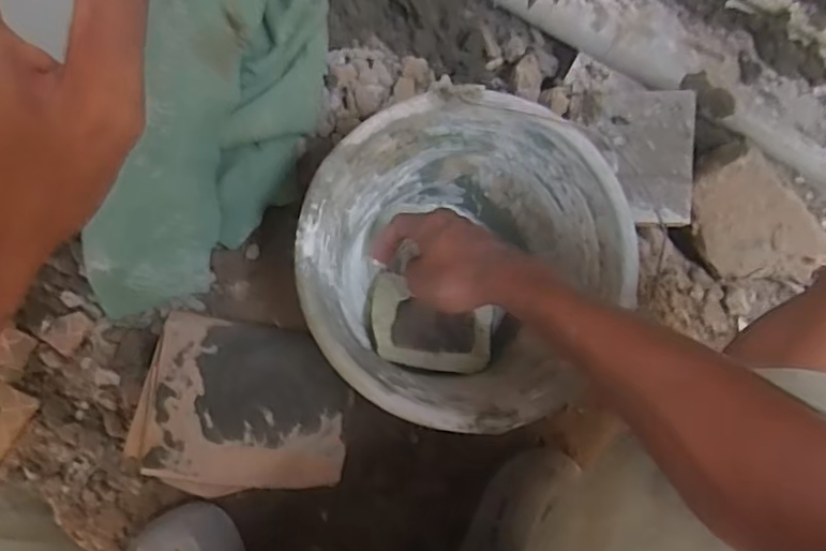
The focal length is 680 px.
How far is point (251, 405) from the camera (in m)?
0.598
